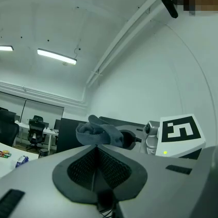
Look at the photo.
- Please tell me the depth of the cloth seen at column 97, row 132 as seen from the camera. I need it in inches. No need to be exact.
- approx. 5 in
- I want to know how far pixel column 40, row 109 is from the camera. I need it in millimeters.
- approx. 2471 mm
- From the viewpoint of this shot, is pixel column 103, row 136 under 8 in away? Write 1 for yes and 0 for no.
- 1
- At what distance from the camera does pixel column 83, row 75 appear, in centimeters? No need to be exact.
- approx. 312 cm
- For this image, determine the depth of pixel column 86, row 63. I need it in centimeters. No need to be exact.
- approx. 261 cm
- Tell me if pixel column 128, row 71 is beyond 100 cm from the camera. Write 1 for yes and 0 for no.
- 1
